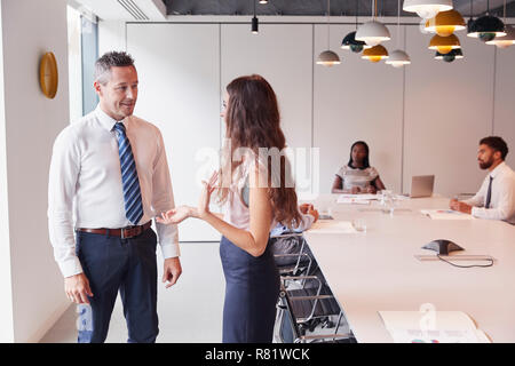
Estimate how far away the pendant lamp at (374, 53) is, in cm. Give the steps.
Endpoints: (362, 58), (387, 49)
Actual size ~ 24.2 cm
Apparent size = sqrt((387 - 362)**2 + (58 - 49)**2) = 27 px
Focal length ~ 550 px
Distance from the camera = focal length * actual size / apparent size = 550 * 24.2 / 27 = 493.0 cm
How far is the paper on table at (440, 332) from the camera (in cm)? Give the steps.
Endpoints: (385, 329), (482, 330)
Actual size ~ 34.3 cm
Apparent size = sqrt((482 - 385)**2 + (330 - 329)**2) = 97 px
Distance from the camera = focal length * actual size / apparent size = 550 * 34.3 / 97 = 194.5 cm
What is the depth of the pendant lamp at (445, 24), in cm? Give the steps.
Endpoints: (425, 30), (462, 16)
Actual size ~ 25.8 cm
Apparent size = sqrt((462 - 425)**2 + (30 - 16)**2) = 40 px
Distance from the camera = focal length * actual size / apparent size = 550 * 25.8 / 40 = 354.8 cm
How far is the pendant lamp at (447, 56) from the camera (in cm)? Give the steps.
Endpoints: (434, 57), (463, 54)
Actual size ~ 27.3 cm
Apparent size = sqrt((463 - 434)**2 + (57 - 54)**2) = 29 px
Distance from the camera = focal length * actual size / apparent size = 550 * 27.3 / 29 = 517.8 cm
